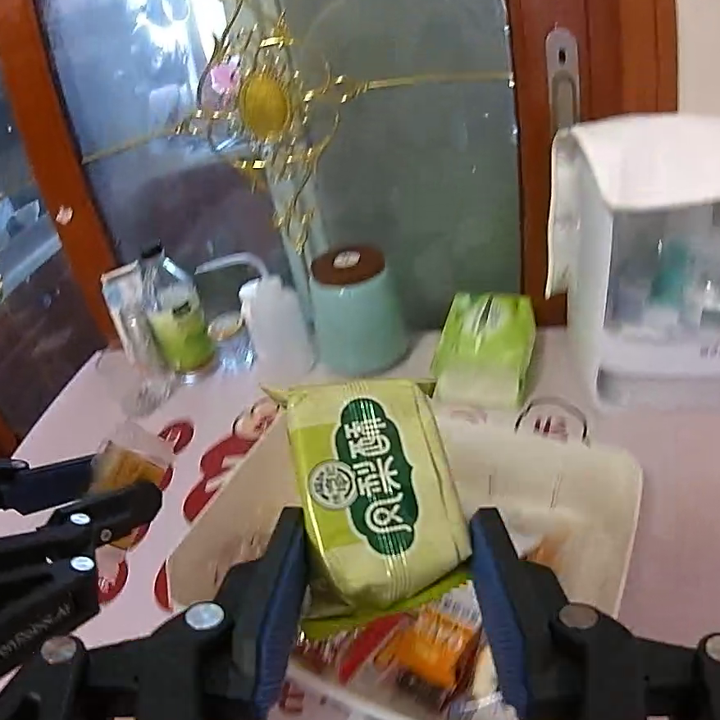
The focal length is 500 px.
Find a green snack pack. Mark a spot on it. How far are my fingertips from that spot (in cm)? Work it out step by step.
Where the fingertips would meet: pixel (393, 528), depth ≈ 12.9 cm
Green snack pack: pixel (385, 519), depth ≈ 10.9 cm
Forward = object depth - fingertip depth = 10.9 - 12.9 = -2.0 cm
Right of the fingertips ≈ -0.2 cm
Down from the fingertips ≈ -0.8 cm
Total distance = sqrt(forward^2 + right^2 + down^2) = sqrt((-2.0)^2 + (-0.2)^2 + (-0.8)^2) = 2.2 cm
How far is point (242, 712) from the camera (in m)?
0.063
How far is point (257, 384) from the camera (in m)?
0.645
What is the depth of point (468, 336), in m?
0.536
